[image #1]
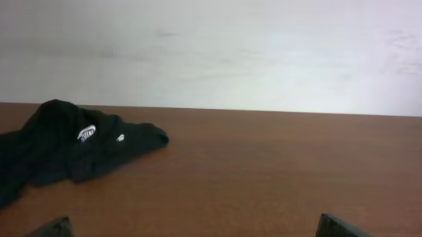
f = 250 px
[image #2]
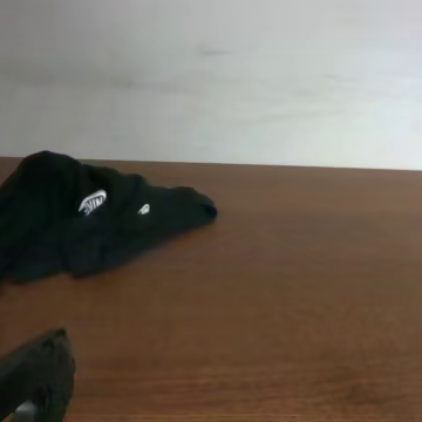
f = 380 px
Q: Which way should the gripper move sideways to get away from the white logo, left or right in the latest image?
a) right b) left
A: a
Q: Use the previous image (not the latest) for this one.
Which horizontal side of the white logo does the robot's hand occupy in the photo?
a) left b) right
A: b
